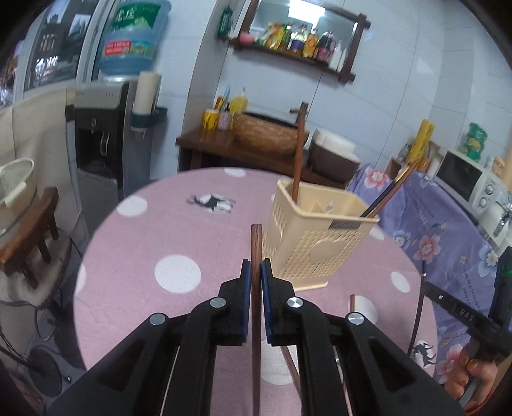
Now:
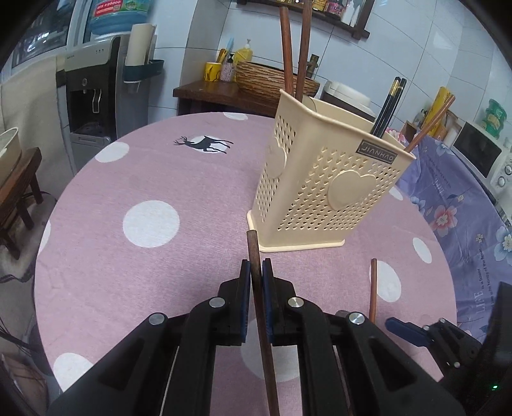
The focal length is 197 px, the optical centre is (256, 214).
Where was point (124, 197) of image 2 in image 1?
[152, 251]
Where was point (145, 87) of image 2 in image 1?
[149, 133]
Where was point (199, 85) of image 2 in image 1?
[199, 135]
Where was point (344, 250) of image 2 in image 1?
[327, 289]
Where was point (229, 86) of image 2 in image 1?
[226, 135]
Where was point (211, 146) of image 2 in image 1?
[218, 205]
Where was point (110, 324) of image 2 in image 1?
hidden
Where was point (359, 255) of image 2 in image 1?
[340, 293]
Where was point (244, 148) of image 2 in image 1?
[245, 207]
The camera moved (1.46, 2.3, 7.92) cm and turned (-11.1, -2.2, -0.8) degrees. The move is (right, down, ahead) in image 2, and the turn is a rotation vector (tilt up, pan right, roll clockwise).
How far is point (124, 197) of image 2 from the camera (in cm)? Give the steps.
In image 1: (152, 251)
Lens distortion: too large to triangulate
Estimated depth: about 21.3 cm
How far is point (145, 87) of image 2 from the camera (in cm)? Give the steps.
In image 1: (149, 133)
Lens distortion: too large to triangulate
Estimated depth: about 62.8 cm
